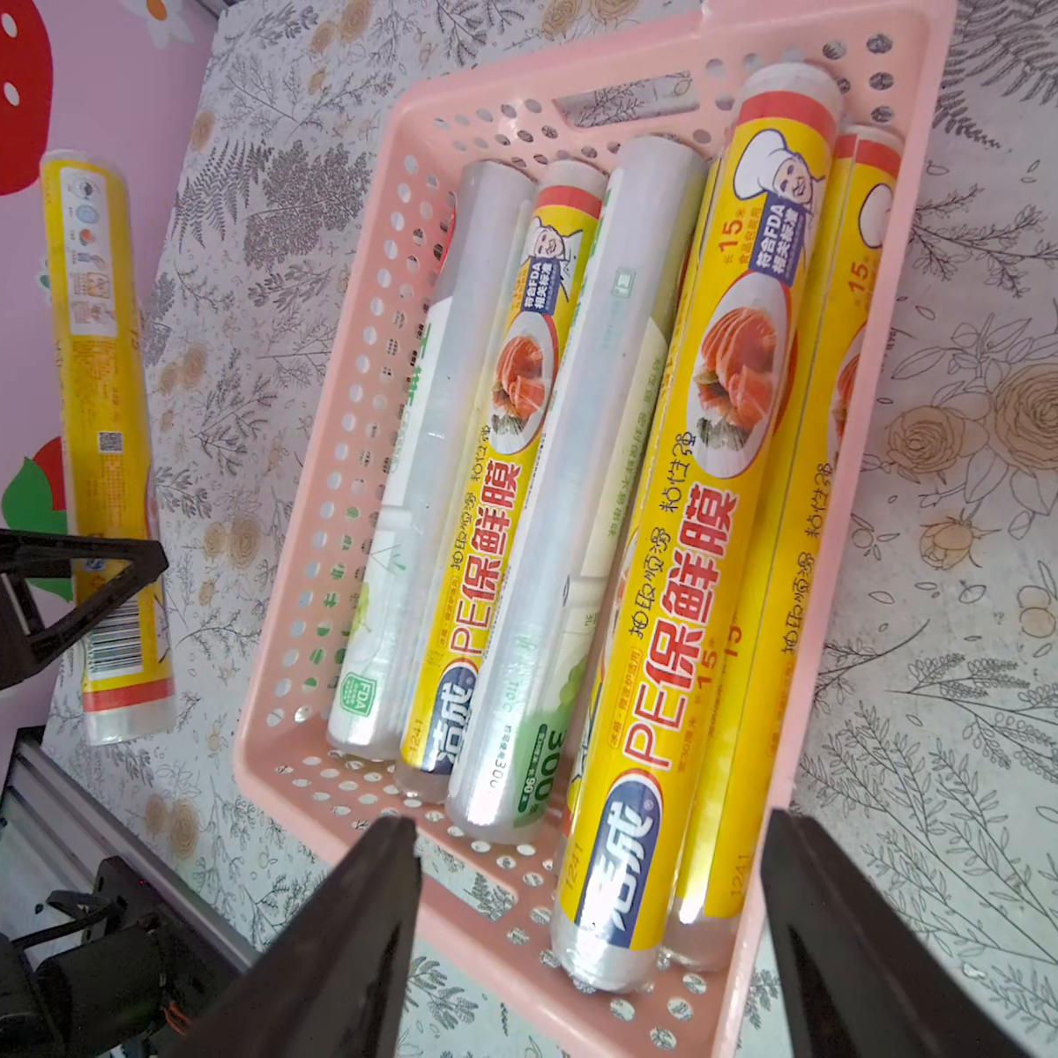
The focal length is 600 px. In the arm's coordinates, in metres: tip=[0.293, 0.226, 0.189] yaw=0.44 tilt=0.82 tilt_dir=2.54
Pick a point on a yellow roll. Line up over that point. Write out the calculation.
Yellow roll: at (101, 366)
Spot straight below the gripper: (771, 751)
Error right in the image ≈ -0.316 m
Error up in the image ≈ 0.169 m
Image right, in the arm's axes = (cos(yaw), sin(yaw)) = (cos(0.44), sin(0.44)) = (0.905, 0.426)
Image up, in the arm's axes = (-sin(yaw), cos(yaw)) = (-0.426, 0.905)
Move = error right · image right + error up · image up = -0.316 · (0.905, 0.426) + 0.169 · (-0.426, 0.905) = (-0.358, 0.018) m
New position = tip + move = (0.293, 0.226) + (-0.358, 0.018) = (-0.065, 0.244) m
Distance to move = √((-0.358)² + 0.018²) = 0.358 m
Lined up before the move (within 0.02 m)? 0.358 ≥ 0.02, so no
